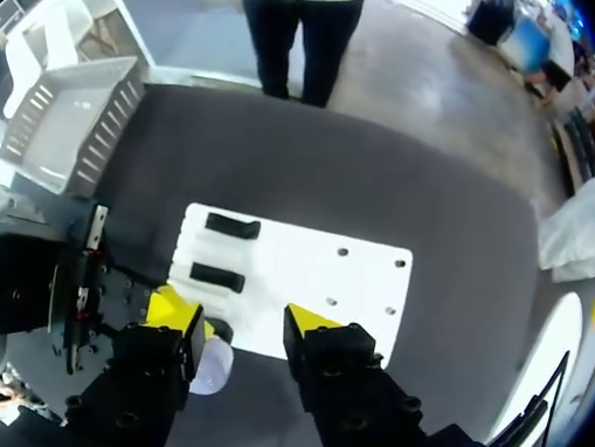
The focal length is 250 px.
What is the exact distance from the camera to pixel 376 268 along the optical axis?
0.292 metres

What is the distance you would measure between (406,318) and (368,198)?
0.546ft

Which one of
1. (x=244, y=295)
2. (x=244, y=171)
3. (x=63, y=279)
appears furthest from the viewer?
(x=244, y=171)

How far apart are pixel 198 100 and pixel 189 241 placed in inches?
8.68

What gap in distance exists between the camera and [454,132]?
1.223 m

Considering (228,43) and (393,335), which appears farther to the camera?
(228,43)

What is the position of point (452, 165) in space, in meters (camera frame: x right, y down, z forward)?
(0.258, -0.090, 0.340)

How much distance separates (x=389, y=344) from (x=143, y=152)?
1.414 ft

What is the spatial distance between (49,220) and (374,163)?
0.533m

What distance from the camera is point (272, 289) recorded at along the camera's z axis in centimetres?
27.8

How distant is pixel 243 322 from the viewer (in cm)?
26.8

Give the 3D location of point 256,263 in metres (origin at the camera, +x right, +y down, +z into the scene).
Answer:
(-0.047, 0.047, 0.282)

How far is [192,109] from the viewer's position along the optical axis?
0.322 metres

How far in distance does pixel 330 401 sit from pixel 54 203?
18.80 inches

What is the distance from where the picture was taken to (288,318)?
0.331 feet

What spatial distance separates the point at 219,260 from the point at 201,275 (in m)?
0.032

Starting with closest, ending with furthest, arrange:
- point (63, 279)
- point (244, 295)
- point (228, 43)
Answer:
point (63, 279), point (244, 295), point (228, 43)

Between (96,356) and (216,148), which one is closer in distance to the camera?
(96,356)

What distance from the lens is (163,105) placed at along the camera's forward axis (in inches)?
12.57

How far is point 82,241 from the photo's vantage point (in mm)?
112

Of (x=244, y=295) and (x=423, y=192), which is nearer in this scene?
(x=244, y=295)

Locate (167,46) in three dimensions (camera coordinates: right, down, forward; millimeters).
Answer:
(-803, -1194, 1164)

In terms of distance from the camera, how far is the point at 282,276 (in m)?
0.282
